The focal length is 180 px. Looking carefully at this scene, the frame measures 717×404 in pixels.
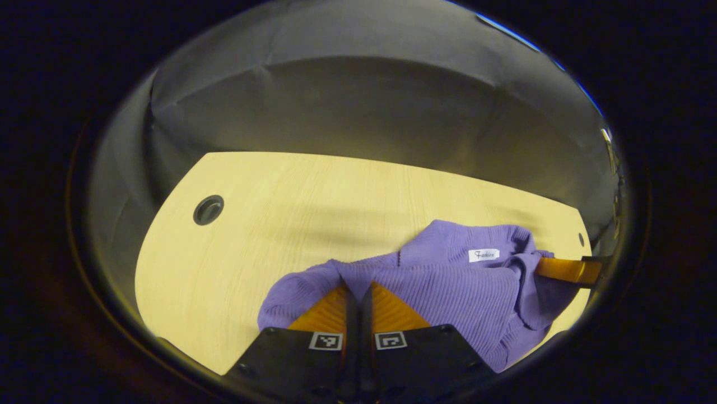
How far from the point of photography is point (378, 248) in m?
0.199

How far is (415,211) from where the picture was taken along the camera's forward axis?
240 mm

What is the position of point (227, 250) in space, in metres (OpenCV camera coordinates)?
(-0.168, 0.065, 0.177)

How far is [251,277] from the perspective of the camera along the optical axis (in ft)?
0.528

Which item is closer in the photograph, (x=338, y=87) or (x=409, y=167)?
(x=338, y=87)

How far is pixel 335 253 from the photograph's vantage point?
0.630 feet

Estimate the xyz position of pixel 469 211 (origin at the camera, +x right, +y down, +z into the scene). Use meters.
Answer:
(0.174, 0.011, 0.244)

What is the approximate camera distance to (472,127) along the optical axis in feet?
0.717

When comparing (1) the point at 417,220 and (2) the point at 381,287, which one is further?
(1) the point at 417,220

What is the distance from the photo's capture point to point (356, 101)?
0.226 meters

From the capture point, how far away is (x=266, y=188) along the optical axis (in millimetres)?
251

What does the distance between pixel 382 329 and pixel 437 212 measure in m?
0.203

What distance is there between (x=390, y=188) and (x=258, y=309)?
0.823 feet

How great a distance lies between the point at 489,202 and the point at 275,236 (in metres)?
0.347

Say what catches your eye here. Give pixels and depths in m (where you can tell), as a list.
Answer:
- small white neck label [484, 256]: 0.178 m
- purple ribbed knit garment [442, 287]
- pale wood-grain desk [269, 225]: 0.210 m

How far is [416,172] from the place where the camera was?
29.7 cm

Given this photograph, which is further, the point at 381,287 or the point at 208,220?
the point at 208,220

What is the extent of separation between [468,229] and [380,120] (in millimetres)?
220
